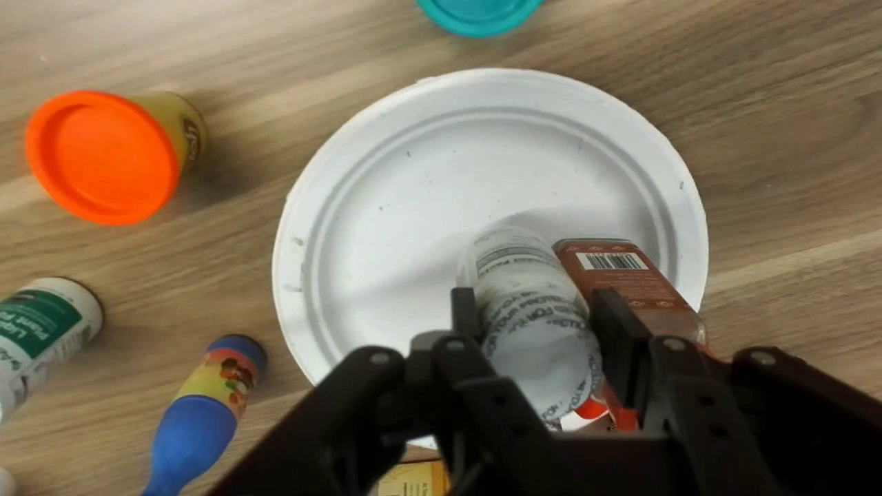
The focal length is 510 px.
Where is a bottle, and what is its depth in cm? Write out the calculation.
Position in the image: (207, 408)
Endpoints: (171, 404), (233, 434)
Size in the image = sqrt((233 - 171)**2 + (434 - 404)**2) = 69 px
True size ~ 3.1 cm
Distance from the camera = focal length * true size / size in the image = 510 * 3.1 / 69 = 22.9 cm
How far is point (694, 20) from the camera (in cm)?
22.3
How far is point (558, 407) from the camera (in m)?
0.159
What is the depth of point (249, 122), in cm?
23.5
